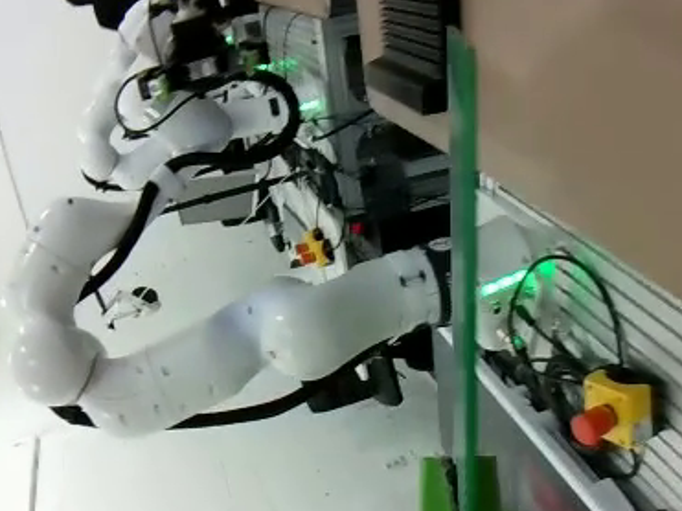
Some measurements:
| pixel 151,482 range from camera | 11.4 feet |
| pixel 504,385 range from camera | 3.4 feet |
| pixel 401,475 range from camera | 11.0 feet |
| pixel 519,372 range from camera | 3.2 feet |
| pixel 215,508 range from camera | 10.8 feet |
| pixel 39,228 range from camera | 2.7 feet |
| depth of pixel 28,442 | 12.6 feet |
